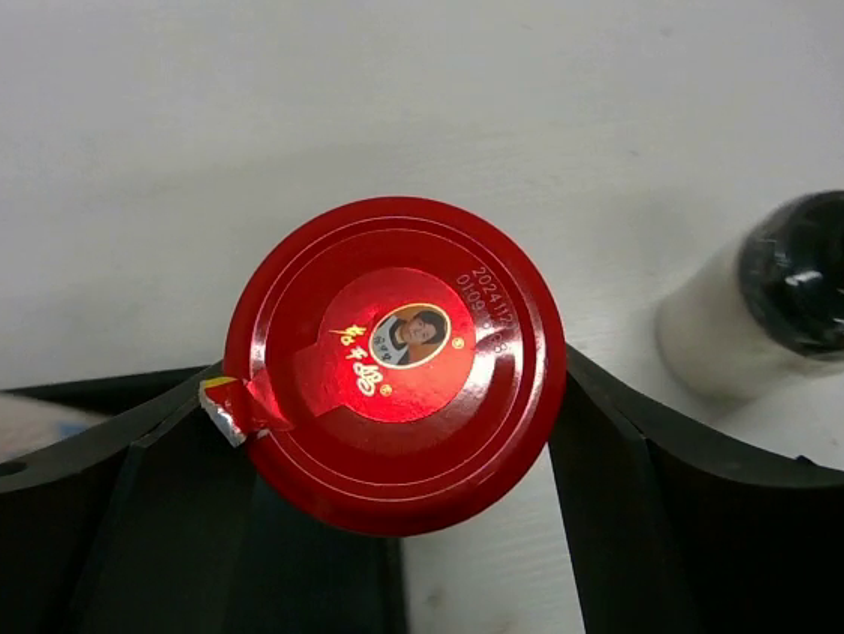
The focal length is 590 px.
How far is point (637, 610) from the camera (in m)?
0.084
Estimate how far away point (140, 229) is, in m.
0.336
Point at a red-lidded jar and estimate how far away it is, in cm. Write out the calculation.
Position in the image: (394, 362)
Edges: (319, 516), (470, 214)
Size in pixels = √((470 − 319)² + (516 − 214)²) = 338 px
Real size ≈ 6.5 cm
Distance = focal length × real size / size in pixels = 590 × 6.5 / 338 = 11.3 cm
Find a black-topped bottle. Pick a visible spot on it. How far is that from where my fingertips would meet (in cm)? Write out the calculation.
Where the fingertips would meet: pixel (404, 355), depth ≈ 14.9 cm
Black-topped bottle: pixel (798, 302), depth ≈ 19.0 cm
Forward = object depth − fingertip depth = 19.0 − 14.9 = 4.1 cm
Right of the fingertips ≈ 12.6 cm
Down from the fingertips ≈ -1.2 cm
Total distance = √(forward² + right² + down²) = √(4.1² + 12.6² + (-1.2)²) = 13.3 cm
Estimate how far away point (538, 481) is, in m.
0.279
